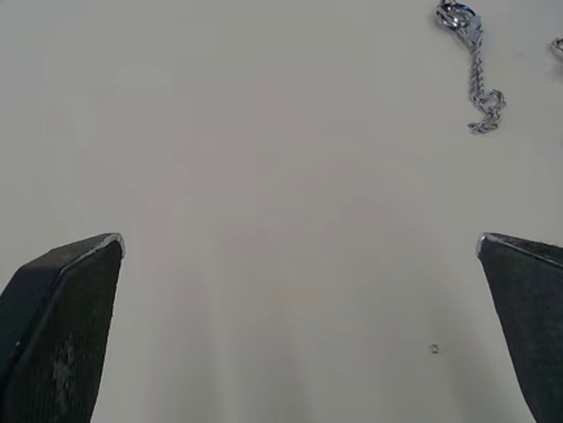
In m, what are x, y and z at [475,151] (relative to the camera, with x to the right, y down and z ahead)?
(0.083, -0.026, 0.223)

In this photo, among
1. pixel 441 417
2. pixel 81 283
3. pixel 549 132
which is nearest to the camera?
pixel 81 283

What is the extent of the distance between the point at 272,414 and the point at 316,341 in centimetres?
2.7

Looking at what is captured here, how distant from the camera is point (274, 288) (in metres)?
0.179

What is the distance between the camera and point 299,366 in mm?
164

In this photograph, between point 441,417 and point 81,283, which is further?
point 441,417

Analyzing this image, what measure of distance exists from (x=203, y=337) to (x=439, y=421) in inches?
2.97

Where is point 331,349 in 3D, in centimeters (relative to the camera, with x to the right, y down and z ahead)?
(1.6, 4.4, 16.7)

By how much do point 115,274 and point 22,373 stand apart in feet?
0.135

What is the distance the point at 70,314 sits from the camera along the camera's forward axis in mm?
72

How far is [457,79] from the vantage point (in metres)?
0.250

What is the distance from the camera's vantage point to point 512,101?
0.242 meters

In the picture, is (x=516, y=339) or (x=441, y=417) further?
(x=441, y=417)

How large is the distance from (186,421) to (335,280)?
0.218 feet

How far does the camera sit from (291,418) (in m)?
0.155

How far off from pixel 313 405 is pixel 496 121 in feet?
0.495

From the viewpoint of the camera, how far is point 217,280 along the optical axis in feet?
0.592

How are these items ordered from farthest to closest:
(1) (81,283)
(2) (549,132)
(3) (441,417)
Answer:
1. (2) (549,132)
2. (3) (441,417)
3. (1) (81,283)

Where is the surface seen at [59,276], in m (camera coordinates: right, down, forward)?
(-0.031, 0.009, 0.071)

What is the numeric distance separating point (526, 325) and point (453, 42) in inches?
8.45

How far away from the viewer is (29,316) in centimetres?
6.4

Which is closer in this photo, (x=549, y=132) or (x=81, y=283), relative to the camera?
(x=81, y=283)

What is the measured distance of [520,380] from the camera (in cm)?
9.0
